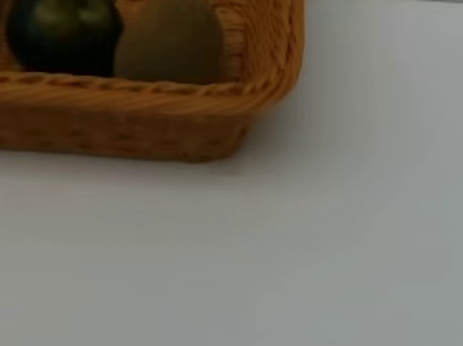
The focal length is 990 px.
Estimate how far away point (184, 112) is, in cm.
51.0
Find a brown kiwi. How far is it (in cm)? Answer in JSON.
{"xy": [174, 40], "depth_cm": 55.5}
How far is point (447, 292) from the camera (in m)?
0.530
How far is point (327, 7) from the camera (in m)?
0.718
